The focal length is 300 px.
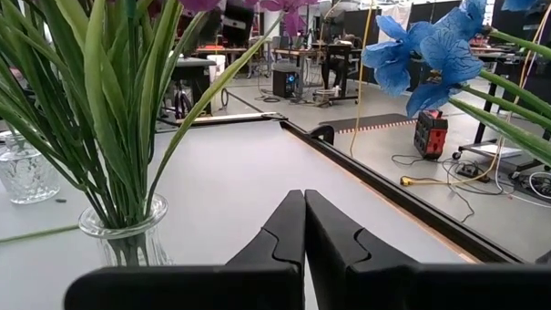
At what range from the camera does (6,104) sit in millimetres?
143

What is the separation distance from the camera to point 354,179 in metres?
0.537

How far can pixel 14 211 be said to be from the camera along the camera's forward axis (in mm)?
408

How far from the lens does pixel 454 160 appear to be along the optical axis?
296.1 cm

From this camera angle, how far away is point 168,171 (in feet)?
1.779

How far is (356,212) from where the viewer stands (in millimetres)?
435

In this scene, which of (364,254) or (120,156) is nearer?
(364,254)

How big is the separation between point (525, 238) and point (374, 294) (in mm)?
2427

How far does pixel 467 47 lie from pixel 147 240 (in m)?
0.191

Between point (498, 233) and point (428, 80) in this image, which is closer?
point (428, 80)

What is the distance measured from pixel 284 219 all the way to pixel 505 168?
3290mm

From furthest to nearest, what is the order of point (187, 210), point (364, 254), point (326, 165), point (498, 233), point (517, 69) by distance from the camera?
point (517, 69) > point (498, 233) > point (326, 165) > point (187, 210) > point (364, 254)

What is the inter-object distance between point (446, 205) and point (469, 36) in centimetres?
245.5

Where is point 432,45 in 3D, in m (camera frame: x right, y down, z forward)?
(0.050, -0.035, 0.093)

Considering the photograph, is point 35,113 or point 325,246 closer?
point 325,246

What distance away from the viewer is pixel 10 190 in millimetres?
427

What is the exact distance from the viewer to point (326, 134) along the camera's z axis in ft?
2.414

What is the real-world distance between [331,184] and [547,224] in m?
2.315

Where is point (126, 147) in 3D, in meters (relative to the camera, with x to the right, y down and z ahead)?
(-0.075, -0.004, 0.148)

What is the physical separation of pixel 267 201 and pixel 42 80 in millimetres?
347

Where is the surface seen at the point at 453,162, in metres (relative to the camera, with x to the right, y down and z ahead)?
(1.774, 0.078, 2.926)

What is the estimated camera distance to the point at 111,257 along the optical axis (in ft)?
0.597

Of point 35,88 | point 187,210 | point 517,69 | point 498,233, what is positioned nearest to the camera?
point 35,88
